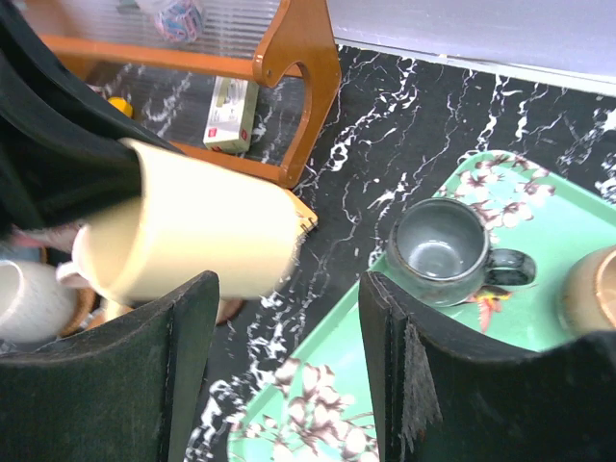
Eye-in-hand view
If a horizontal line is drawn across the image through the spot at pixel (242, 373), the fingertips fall above it.
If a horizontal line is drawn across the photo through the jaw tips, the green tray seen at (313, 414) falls below it.
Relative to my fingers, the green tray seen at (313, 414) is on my right.
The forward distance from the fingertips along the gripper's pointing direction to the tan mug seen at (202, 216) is 4 cm.
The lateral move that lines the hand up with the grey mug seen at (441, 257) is 15 cm to the right.
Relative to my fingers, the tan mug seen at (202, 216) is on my left.
